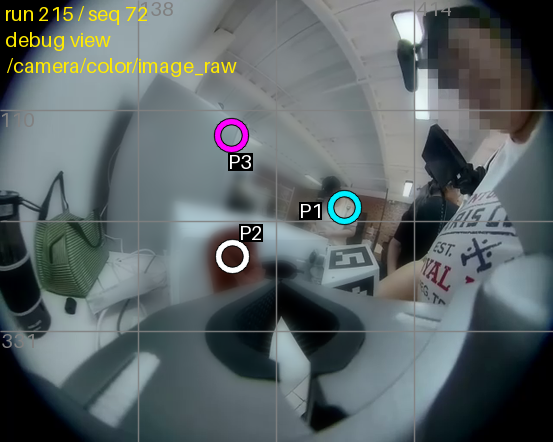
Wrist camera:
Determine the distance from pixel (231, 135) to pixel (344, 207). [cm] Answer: 114.6
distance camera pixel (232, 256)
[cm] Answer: 15.1
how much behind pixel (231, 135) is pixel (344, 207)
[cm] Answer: 57.6
